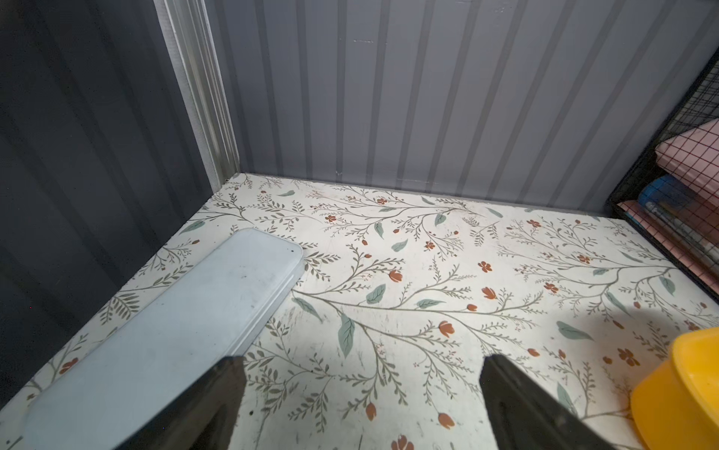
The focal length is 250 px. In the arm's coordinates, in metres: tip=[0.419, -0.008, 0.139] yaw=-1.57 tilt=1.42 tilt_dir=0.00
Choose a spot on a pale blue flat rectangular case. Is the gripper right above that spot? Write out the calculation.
Pale blue flat rectangular case: pixel (175, 330)
Going straight down, the gripper lands: below the image
Error right in the image ≈ -0.140 m
Error up in the image ≈ 0.066 m
Image right, in the arm's axes = (cos(yaw), sin(yaw)) = (cos(-1.57), sin(-1.57)) = (0.001, -1.000)
Image up, in the arm's axes = (-sin(yaw), cos(yaw)) = (1.000, 0.001)
Move = error right · image right + error up · image up = -0.140 · (0.001, -1.000) + 0.066 · (1.000, 0.001) = (0.066, 0.140) m
Goal = tip + move = (0.419, -0.008) + (0.066, 0.140) = (0.485, 0.132) m
Distance to move = √(0.066² + 0.140²) = 0.155 m
Lined up (within 0.02 m)? 0.155 ≥ 0.02, so no
